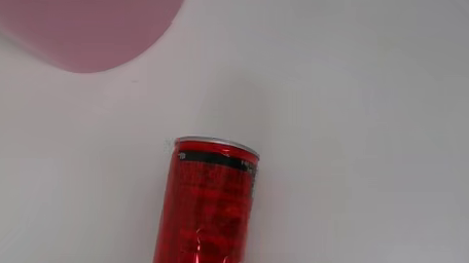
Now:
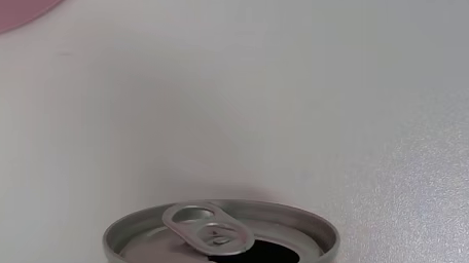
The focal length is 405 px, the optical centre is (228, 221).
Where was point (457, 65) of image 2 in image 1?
[327, 87]
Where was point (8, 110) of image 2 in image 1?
[99, 106]
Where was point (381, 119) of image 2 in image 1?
[291, 112]
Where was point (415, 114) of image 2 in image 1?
[307, 110]
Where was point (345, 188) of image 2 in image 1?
[273, 146]
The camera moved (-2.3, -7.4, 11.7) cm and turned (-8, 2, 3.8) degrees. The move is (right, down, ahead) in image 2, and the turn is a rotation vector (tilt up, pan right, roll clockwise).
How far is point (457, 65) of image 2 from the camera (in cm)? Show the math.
Same point in image 1: (327, 87)
Lens distortion: small
Corrected for the turn = (327, 87) rotated by (8, -2, -3.8) degrees = (306, 16)
Shift in x = 306 - 457 = -151 px
Pixels from centre = 306 - 228 = 78 px
Depth = (focal length * move right - pixels from centre * move ahead) / shift = (405 * (-2.3) - 78 * 11.7) / (-151) = (-931.5 - 912.6) / (-151) = -1844.1 / (-151) = 12.2 cm
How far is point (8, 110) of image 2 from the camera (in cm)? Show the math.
Same point in image 1: (99, 106)
Lens distortion: small
Corrected for the turn = (99, 106) rotated by (8, -2, -3.8) degrees = (66, 50)
Shift in y = 50 - 110 = -60 px
Pixels from centre = 50 - 221 = -171 px
Depth = (focal length * move down - pixels from centre * move ahead) / shift = (405 * (-7.4) - (-171) * 11.7) / (-60) = (-2997 - (-2000.7)) / (-60) = -996.3 / (-60) = 16.6 cm
